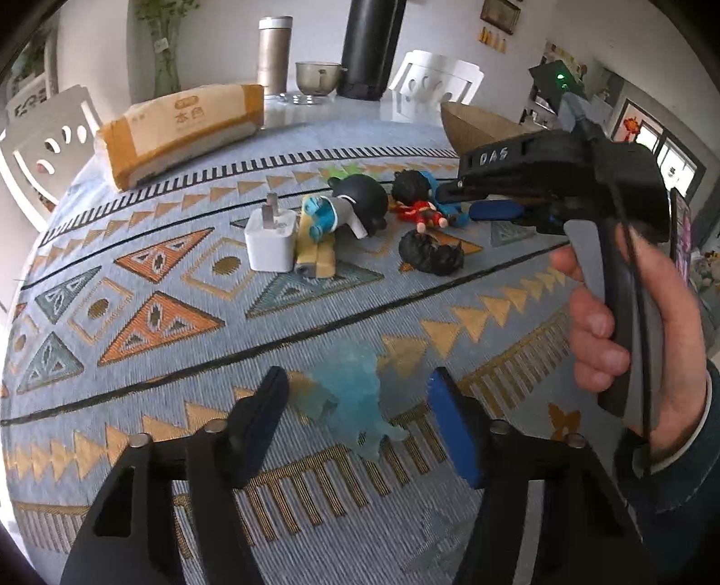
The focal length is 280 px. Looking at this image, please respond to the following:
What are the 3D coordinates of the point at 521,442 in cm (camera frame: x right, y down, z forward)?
(4.8, 4.4, 6.4)

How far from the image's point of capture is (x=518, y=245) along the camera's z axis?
0.230 metres

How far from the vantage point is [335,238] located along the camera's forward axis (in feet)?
0.624

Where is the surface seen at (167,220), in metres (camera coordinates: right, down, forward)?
(-0.153, -0.058, 0.180)

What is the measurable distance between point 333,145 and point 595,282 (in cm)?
29.9

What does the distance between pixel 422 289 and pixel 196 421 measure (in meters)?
0.147

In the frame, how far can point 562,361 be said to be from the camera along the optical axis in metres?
0.153

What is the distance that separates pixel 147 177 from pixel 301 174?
0.539 feet

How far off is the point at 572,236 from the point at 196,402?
209mm

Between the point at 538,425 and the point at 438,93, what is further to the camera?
the point at 438,93

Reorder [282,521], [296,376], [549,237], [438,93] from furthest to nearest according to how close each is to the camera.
[438,93] → [549,237] → [296,376] → [282,521]

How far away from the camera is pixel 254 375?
0.121 m

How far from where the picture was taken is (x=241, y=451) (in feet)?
0.204

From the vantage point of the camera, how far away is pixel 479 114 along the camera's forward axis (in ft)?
1.149

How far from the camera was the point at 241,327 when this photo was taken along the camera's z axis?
0.447ft

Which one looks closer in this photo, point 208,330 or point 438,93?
point 208,330

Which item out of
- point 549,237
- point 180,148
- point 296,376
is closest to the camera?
point 296,376

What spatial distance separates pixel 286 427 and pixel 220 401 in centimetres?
3.3

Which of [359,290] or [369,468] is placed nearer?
[369,468]

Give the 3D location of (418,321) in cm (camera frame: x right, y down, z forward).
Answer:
(3.3, 1.7, 15.6)

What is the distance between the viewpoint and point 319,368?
5.09 inches

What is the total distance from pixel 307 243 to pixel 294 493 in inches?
5.28

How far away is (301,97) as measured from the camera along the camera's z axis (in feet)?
1.519
